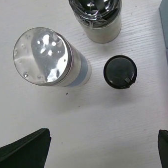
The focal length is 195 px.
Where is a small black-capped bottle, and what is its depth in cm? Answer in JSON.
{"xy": [120, 72], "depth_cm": 23.6}
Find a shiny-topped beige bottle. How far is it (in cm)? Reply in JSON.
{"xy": [97, 13], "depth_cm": 22.4}
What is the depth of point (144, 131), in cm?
34.9
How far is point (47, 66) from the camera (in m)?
0.192
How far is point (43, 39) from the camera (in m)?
0.190
